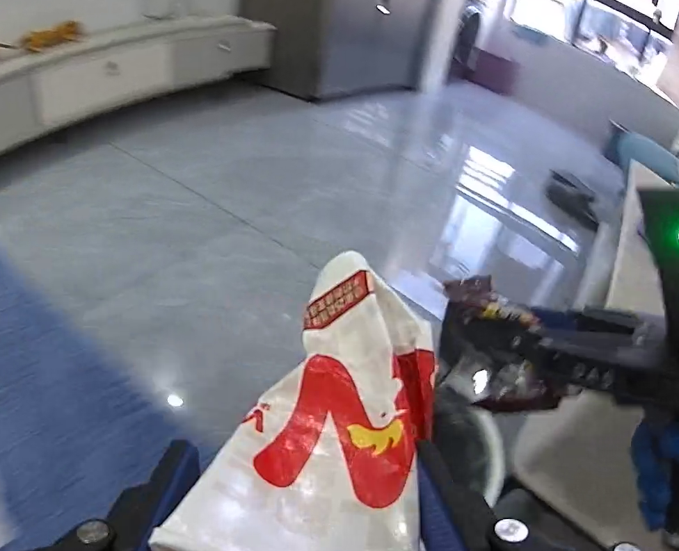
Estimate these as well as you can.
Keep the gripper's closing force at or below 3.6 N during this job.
What's the range from the camera to the surface at (94, 189)?

roughly 3.9 feet

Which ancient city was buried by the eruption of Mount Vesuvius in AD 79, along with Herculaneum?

Pompeii

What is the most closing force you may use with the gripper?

The closing force may be at most 3.6 N.

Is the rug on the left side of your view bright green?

No, the rug on the left is blue.

distance camera the carpet at pixel (44, 356)

roughly 0.7 feet

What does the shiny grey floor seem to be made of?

Polished tile or stone

If I'm looking through this camera, how far away is the paper bag at pixel (323, 481)?

roughly 0.3 feet

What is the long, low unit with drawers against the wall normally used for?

Storing household items

